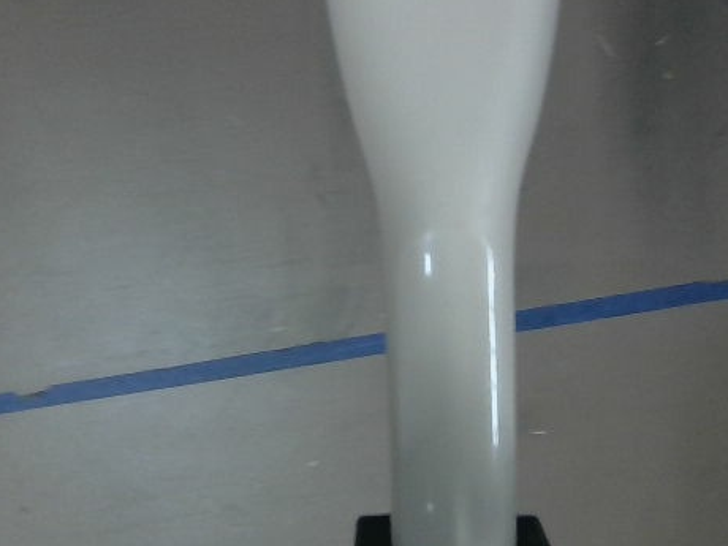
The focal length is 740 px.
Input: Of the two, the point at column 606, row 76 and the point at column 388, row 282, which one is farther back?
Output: point at column 606, row 76
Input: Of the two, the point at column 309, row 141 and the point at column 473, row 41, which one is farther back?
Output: point at column 309, row 141
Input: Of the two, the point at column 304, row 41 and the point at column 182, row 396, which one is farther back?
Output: point at column 182, row 396
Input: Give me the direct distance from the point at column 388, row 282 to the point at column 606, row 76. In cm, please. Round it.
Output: 18
